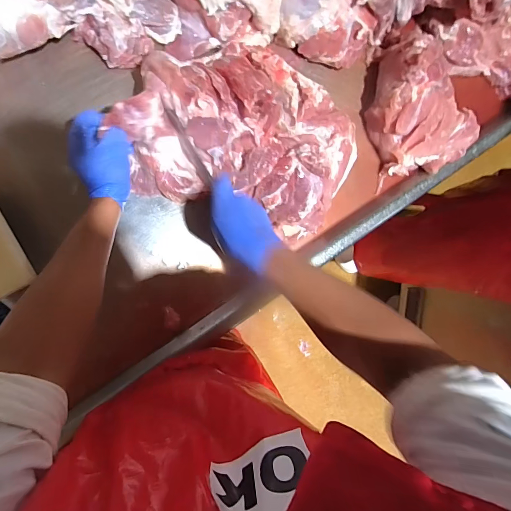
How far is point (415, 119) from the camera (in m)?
0.556
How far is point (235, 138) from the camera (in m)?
0.479
